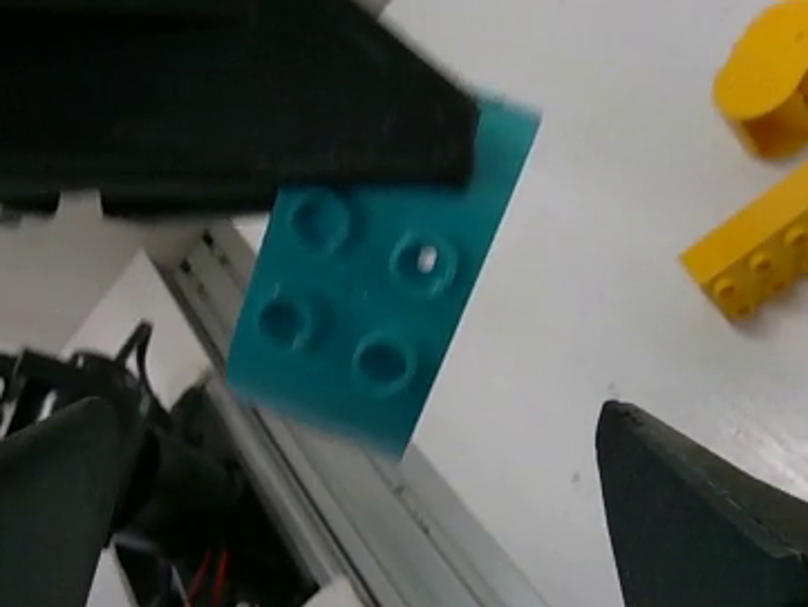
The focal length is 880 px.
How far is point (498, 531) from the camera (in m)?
0.385
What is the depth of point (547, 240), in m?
0.447
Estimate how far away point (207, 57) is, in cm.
12.2
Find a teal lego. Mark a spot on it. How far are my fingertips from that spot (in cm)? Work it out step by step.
Where the fingertips would meet: at (354, 425), depth ≈ 14.9 cm
Teal lego: at (361, 285), depth ≈ 13.3 cm
Forward = object depth - fingertip depth = 13.3 - 14.9 = -1.6 cm
Right of the fingertips ≈ 0.2 cm
Down from the fingertips ≈ -2.3 cm
Total distance = √(forward² + right² + down²) = √((-1.6)² + 0.2² + (-2.3)²) = 2.8 cm
